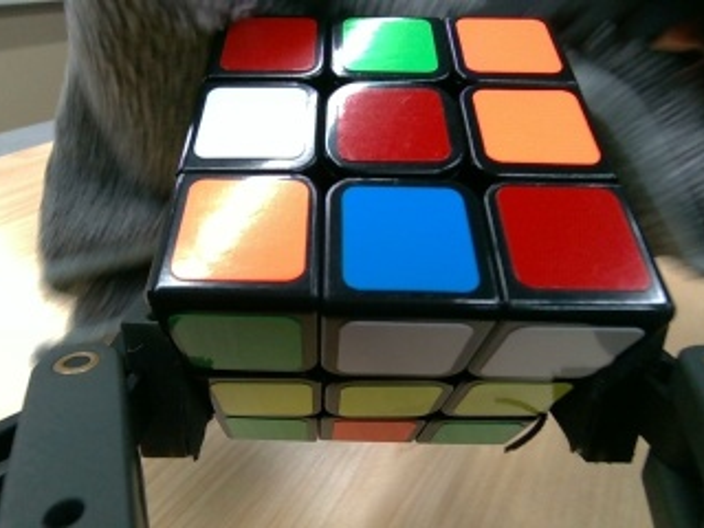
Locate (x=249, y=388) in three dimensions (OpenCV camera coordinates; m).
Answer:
(-0.018, 0.022, 0.082)

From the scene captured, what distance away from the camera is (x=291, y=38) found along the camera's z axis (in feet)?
0.289

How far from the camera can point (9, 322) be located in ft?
0.828

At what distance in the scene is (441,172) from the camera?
7.4 centimetres

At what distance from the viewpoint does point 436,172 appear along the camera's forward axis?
0.074m

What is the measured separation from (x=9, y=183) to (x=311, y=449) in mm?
374

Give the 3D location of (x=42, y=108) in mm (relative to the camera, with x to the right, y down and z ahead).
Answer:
(-1010, -508, 1483)

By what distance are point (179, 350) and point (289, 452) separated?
0.477ft

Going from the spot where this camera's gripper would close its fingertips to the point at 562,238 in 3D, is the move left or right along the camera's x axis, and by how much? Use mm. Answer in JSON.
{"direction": "right", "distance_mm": 28}

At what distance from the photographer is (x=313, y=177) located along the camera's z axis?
0.074 meters

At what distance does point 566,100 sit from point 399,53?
3.0cm

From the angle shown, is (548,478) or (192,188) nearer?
(192,188)

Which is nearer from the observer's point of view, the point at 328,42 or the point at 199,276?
the point at 199,276

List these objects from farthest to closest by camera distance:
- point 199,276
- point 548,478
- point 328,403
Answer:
point 548,478 → point 328,403 → point 199,276

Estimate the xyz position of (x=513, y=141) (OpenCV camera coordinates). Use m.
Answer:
(0.026, -0.019, 0.078)

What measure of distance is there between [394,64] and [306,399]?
62mm

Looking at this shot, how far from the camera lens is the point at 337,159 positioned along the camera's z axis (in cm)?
7.4

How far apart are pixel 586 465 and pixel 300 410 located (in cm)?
16.9

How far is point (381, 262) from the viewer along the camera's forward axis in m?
0.066

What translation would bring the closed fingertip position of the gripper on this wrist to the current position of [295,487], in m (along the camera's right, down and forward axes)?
(-0.024, 0.081, 0.074)

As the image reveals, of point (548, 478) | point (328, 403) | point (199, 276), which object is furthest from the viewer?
point (548, 478)

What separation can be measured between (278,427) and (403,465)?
12.0 cm

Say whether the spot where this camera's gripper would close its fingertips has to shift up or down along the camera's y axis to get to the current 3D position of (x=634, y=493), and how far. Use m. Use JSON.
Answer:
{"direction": "down", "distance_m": 0.085}

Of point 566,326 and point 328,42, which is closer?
point 566,326

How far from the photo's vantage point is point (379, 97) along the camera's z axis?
81 millimetres

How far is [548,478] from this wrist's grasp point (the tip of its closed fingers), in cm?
14.2

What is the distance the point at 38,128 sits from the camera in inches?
58.65
